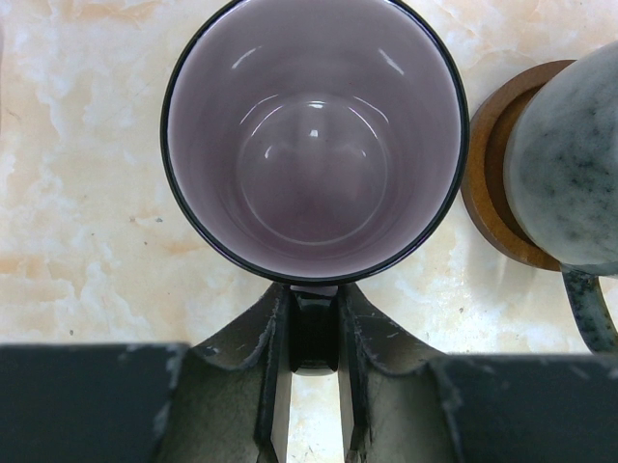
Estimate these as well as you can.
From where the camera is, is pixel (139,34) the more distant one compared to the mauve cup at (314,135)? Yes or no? Yes.
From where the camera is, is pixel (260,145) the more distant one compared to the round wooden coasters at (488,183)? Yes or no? No.
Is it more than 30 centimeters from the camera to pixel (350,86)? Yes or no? No.
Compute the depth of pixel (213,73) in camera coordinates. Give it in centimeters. 11.7 centimeters.
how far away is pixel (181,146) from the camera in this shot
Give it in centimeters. 11.0 centimeters.
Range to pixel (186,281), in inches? 7.9 inches.
